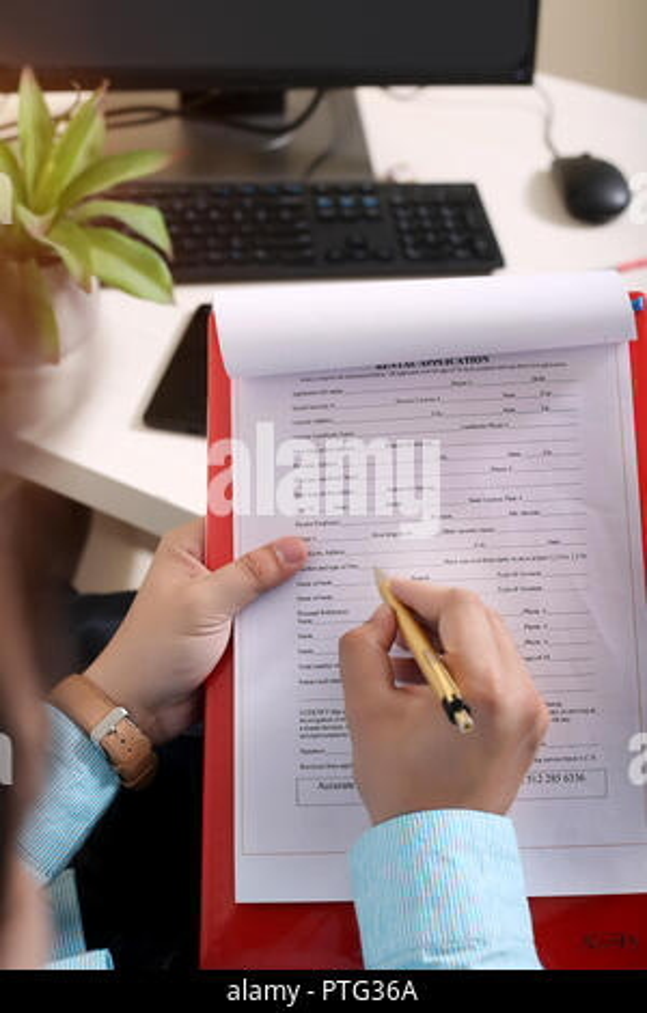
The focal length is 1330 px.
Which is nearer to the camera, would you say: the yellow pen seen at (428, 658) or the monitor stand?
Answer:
The yellow pen.
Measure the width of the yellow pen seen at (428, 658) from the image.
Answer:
0.4 inches.
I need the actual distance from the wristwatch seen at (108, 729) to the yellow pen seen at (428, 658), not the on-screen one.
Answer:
8.1 inches.
